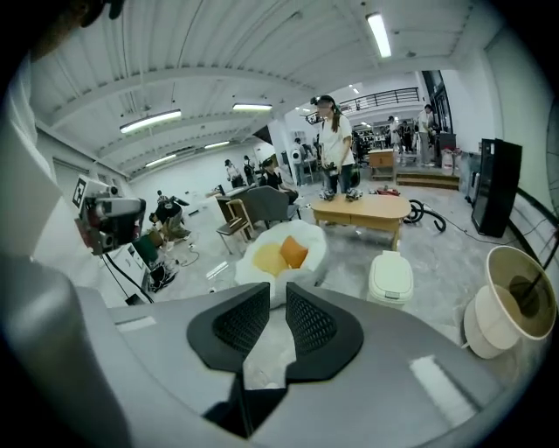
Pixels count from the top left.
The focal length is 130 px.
How far is the trash bin at pixel column 389, row 278 from me, looking through this camera?
A. 30 centimetres
B. 50 centimetres
B
Can you tell me whether pixel column 363, row 200 or pixel column 207, row 276 is closer to the camera?
A. pixel column 207, row 276
B. pixel column 363, row 200
B
Find the real distance, not the image one, between pixel column 158, row 244 and the trash bin at pixel column 389, row 278.
A. 463 centimetres
B. 666 centimetres
A
Tell me whether pixel column 263, row 130 is closer to the camera than pixel column 252, row 195.
A. No
B. Yes
A
